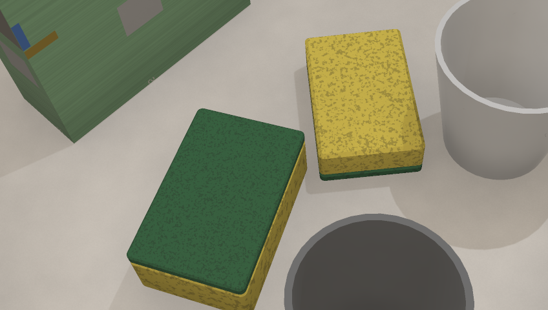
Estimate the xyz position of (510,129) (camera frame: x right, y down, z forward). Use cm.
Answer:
(11.8, -1.3, 36.2)

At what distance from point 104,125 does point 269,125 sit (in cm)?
12.1

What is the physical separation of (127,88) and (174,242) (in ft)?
0.445

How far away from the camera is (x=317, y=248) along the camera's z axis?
0.290 metres

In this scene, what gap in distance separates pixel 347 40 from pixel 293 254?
14.1 cm

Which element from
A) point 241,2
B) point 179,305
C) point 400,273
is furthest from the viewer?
point 241,2

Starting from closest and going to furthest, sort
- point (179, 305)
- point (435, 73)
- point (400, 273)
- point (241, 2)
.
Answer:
point (400, 273)
point (179, 305)
point (435, 73)
point (241, 2)

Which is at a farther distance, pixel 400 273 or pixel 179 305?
pixel 179 305

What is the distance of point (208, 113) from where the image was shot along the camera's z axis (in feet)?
1.367

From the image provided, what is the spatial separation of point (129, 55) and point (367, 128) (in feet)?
0.507

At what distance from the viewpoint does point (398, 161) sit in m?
0.414

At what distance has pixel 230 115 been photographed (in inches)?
16.31

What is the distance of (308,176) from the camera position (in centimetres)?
43.1

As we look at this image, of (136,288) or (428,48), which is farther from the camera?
(428,48)

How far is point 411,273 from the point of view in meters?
0.316

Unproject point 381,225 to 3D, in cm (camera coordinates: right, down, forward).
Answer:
(4.3, 2.8, 29.1)

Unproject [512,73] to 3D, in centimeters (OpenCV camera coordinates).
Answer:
(14.1, -4.8, 43.0)

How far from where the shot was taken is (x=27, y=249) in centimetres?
41.9

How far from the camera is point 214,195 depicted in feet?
1.265

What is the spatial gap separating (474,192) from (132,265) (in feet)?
0.640

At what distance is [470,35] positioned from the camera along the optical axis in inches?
16.04

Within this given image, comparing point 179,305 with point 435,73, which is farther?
point 435,73
